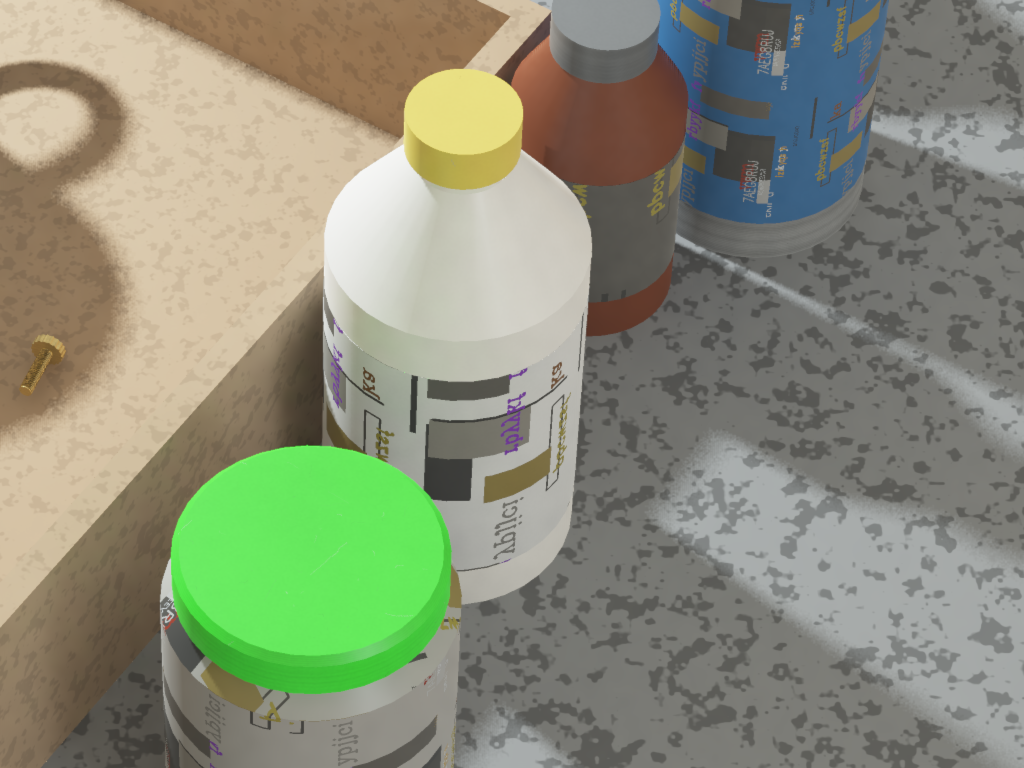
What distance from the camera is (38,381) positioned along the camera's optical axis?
1283 mm

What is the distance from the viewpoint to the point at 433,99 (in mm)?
1149

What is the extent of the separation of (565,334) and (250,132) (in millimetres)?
205

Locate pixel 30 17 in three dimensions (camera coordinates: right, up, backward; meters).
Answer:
(-0.147, 0.112, -1.381)

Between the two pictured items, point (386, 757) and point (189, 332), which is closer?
point (386, 757)

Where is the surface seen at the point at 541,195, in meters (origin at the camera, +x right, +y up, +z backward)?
(0.008, 0.049, -1.168)

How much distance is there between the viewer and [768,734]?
1.222m

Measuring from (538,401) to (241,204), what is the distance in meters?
0.177

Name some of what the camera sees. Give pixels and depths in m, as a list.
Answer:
- bottle (463, 327): 1.160 m

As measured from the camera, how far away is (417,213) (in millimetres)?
1156

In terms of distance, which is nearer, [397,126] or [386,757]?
[386,757]

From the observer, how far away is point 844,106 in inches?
50.99

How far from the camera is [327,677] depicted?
3.610 feet

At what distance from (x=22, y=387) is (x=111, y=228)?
0.070 meters

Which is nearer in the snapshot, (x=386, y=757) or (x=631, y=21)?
(x=386, y=757)

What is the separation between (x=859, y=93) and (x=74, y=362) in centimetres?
23.7

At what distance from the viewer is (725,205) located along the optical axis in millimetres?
1318

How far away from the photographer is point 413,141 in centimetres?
114.3
